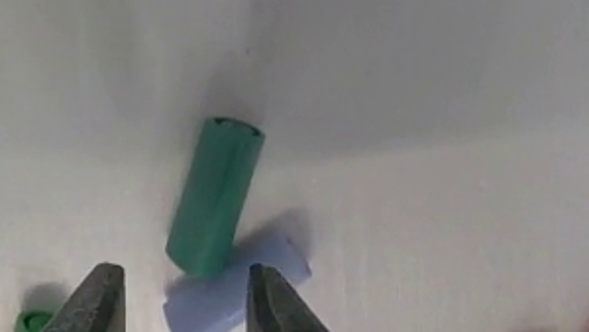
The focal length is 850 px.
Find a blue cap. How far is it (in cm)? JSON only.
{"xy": [203, 299], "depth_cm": 17.9}
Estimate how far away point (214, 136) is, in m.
0.16
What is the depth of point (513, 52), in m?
0.16
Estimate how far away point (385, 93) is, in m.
0.17
